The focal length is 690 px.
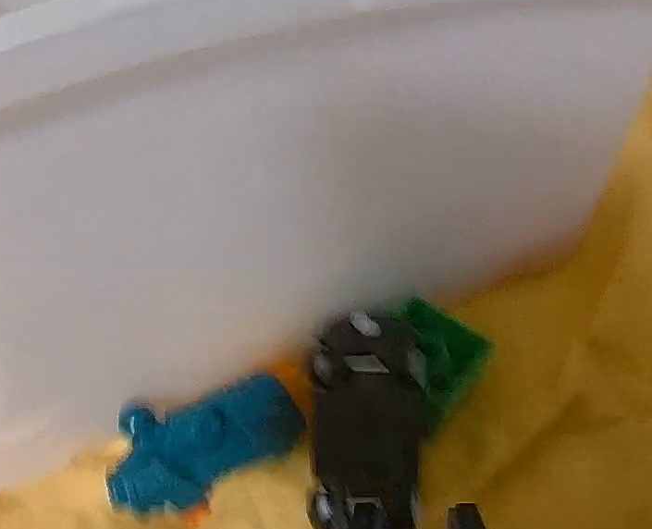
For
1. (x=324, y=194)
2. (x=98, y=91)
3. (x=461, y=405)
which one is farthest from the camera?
(x=461, y=405)

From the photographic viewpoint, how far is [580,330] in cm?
22.3

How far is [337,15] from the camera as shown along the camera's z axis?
115 millimetres

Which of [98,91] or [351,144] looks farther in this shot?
[351,144]

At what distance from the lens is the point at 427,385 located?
0.618 ft

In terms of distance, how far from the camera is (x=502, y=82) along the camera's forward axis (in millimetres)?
165

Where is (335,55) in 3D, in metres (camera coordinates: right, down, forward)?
(0.001, -0.042, 0.134)

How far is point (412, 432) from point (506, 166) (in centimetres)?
8.0

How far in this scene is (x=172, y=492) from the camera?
0.570 ft

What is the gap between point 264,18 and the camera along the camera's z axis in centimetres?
10.9

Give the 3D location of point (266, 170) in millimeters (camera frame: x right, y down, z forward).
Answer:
(-13, -20, 149)

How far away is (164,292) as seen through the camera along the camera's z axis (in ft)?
0.527

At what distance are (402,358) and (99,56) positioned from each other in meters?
0.118

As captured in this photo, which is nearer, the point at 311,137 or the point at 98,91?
the point at 98,91

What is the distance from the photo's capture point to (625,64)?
18.1 centimetres

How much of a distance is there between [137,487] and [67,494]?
28 millimetres

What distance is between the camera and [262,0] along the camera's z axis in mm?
106

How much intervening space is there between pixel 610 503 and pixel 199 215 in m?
0.142

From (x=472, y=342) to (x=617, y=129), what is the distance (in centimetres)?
8.4

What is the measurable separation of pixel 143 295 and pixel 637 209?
7.77 inches

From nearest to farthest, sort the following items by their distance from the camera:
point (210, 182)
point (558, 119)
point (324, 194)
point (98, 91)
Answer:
point (98, 91), point (210, 182), point (324, 194), point (558, 119)

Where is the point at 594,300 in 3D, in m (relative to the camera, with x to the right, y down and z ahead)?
(0.094, 0.011, 0.231)
